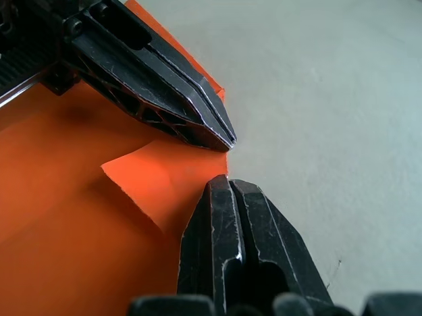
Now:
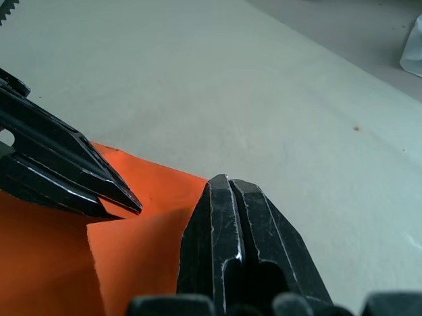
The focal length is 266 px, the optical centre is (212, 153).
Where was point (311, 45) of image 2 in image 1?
out of view
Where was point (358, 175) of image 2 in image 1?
out of view
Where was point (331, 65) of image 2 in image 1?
[392, 4]
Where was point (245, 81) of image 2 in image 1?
[304, 20]
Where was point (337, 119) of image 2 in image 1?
[406, 55]
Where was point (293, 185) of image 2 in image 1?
[370, 115]
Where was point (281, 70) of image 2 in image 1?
[339, 10]
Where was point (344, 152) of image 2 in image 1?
[417, 86]
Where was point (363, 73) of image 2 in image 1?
out of view
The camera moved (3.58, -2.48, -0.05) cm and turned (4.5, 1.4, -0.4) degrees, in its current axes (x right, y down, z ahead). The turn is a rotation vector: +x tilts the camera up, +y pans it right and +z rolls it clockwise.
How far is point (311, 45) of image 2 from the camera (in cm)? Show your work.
Same point in image 1: out of view, so can't triangulate
Depth by eye ≈ 21.8 cm
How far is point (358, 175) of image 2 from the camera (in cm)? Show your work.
Same point in image 1: out of view, so can't triangulate
Depth by eye ≈ 14.3 cm
